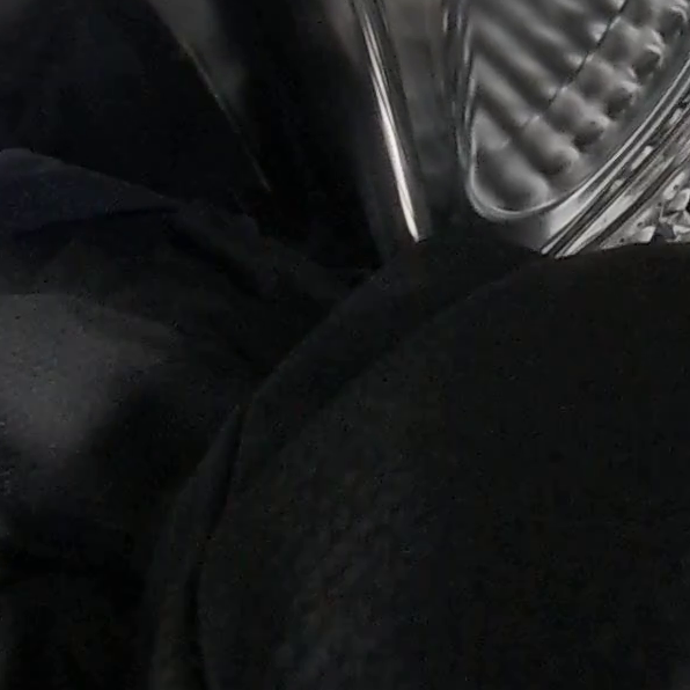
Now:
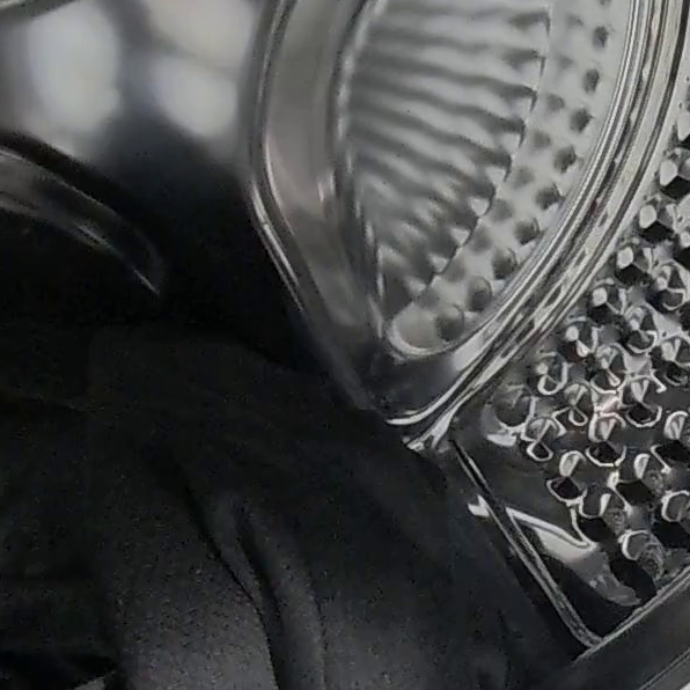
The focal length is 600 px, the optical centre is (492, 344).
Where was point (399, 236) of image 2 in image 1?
[494, 44]
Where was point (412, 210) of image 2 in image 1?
[512, 14]
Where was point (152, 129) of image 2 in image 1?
out of view
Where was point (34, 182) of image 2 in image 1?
out of view
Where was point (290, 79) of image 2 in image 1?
out of view
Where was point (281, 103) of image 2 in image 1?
out of view
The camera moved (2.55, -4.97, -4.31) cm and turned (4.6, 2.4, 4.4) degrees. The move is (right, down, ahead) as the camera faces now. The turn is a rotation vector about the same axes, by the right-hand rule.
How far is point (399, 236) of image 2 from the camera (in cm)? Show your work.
In image 1: (494, 44)
Lens distortion: too large to triangulate
Depth ≈ 27.1 cm
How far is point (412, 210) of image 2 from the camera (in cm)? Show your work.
In image 1: (512, 14)
Lens distortion: too large to triangulate
Depth ≈ 26.8 cm
